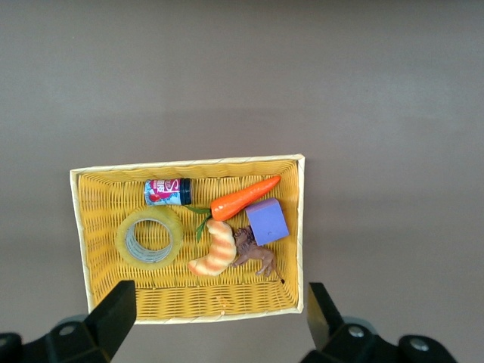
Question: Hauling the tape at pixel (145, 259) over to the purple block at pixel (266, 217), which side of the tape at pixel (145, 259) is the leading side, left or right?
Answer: right

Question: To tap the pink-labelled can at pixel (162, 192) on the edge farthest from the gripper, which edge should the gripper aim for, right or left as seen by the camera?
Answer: left

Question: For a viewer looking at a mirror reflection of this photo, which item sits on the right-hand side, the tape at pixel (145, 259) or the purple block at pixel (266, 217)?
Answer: the tape

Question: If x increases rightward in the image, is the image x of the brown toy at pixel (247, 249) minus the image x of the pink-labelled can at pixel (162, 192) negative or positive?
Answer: positive

